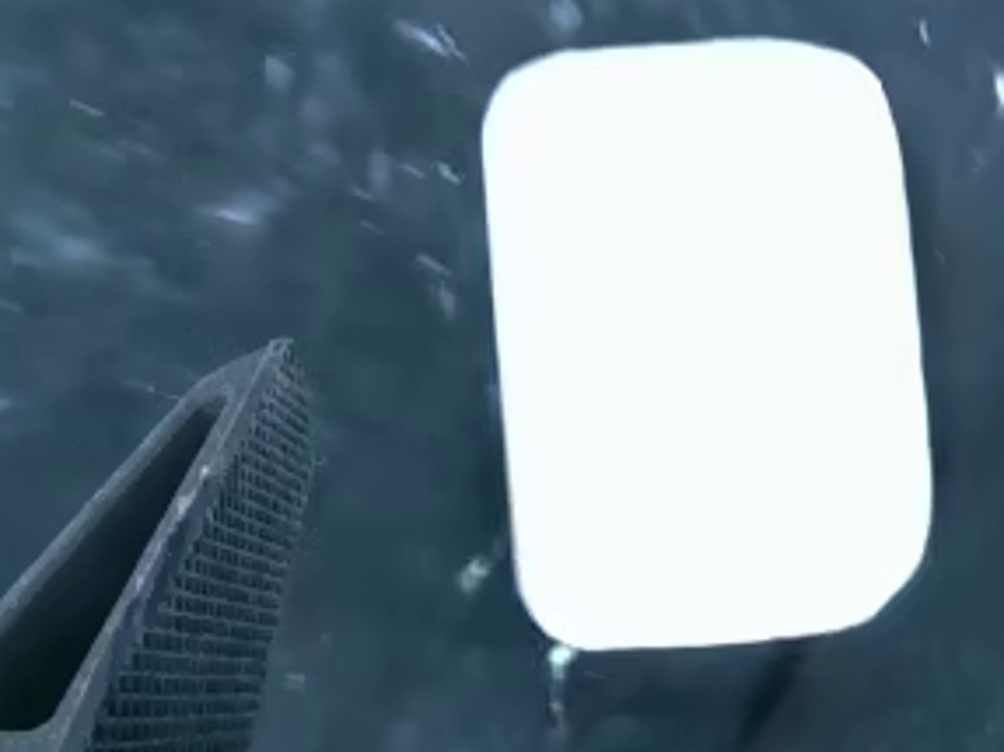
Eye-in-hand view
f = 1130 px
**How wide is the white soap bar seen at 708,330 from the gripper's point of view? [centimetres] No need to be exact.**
6 centimetres

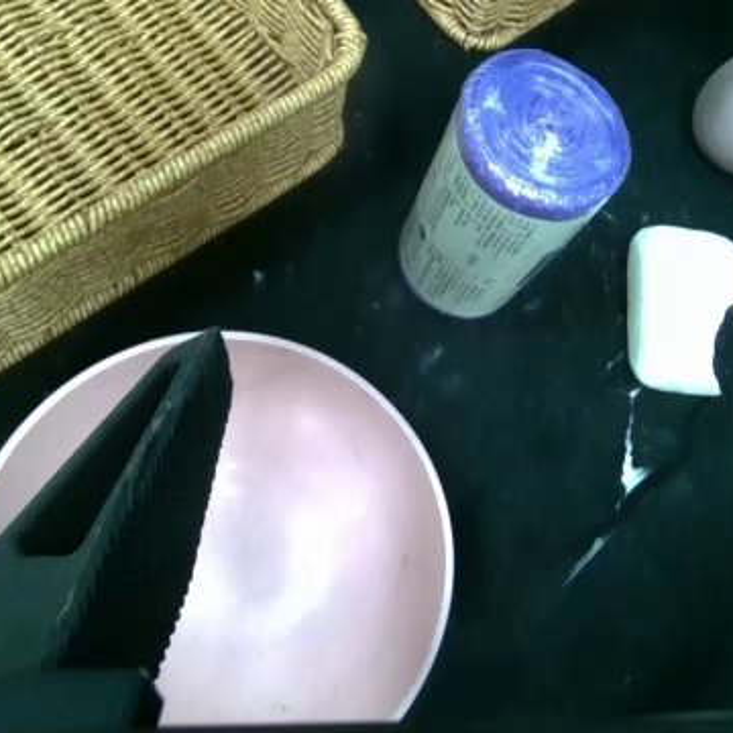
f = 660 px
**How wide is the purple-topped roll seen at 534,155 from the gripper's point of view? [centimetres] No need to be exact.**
6 centimetres

